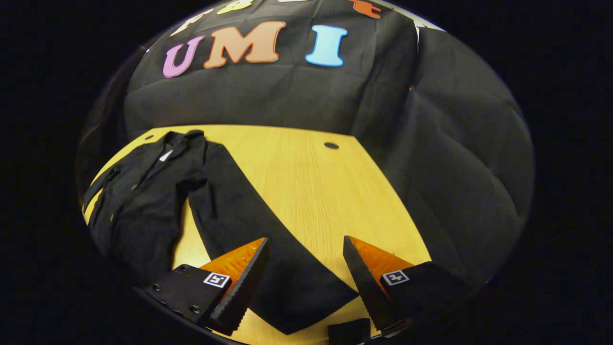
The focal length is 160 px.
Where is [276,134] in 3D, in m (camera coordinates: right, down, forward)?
(-0.104, -0.237, 0.585)

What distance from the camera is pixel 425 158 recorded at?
0.620 meters

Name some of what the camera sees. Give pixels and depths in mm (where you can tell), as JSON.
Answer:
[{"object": "black garment", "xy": [143, 201]}, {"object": "worktop", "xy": [306, 187], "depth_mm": 352}, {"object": "small white tag", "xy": [165, 155]}]

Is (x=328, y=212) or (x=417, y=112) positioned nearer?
(x=328, y=212)

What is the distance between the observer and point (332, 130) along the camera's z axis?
0.715 m

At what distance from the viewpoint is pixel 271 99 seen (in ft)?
1.950

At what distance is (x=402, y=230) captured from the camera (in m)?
0.281

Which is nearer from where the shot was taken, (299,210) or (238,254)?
(238,254)

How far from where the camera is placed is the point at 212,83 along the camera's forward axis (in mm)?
493

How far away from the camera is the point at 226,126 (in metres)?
0.624

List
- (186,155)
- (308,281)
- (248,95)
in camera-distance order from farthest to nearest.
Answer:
(248,95), (186,155), (308,281)

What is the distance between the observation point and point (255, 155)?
43.3 centimetres

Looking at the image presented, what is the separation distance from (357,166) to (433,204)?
55.4 cm

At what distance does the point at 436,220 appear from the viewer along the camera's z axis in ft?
1.943

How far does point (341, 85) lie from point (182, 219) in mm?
784

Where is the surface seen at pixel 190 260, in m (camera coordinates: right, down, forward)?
(-0.177, 0.130, 0.172)

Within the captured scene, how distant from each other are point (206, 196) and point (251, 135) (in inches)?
14.55

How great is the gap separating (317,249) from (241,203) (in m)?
0.169
